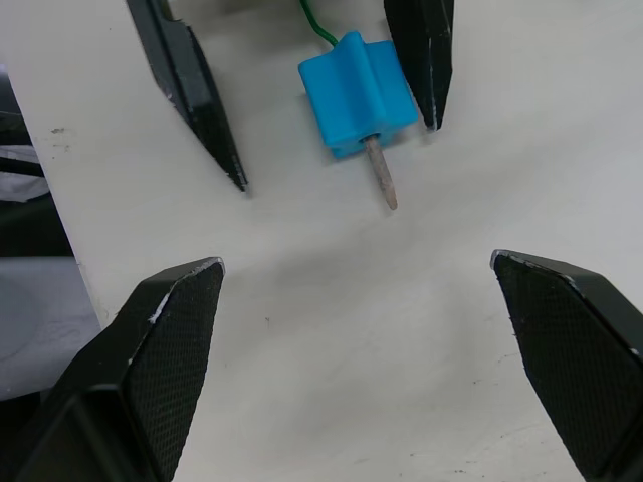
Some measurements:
Where along the depth axis is the spot at (380,295), counting from the camera? Answer in cm. A rough figure will do. about 13 centimetres
Tell me the distance from the viewpoint to the spot at (294,44). Answer in cm. A rough figure will do. about 15 centimetres
So how far away from us is the spot at (468,460) in this picture? Answer in cm. A rough figure will do. about 12 centimetres
Need the camera-distance difference: the spot at (73,196) minus the spot at (527,264). Answer in cm. A rough figure will do. about 5 centimetres
How far is the spot at (404,328) from the spot at (527,264)? Answer in cm. A rough figure will do. about 5 centimetres
I want to know how far the spot at (404,328) is from the camera. Answer in cm. A rough figure will do. about 13 centimetres
Where along the depth axis is the spot at (58,156), counting from the camera? Answer in cm. A rough figure will do. about 13 centimetres
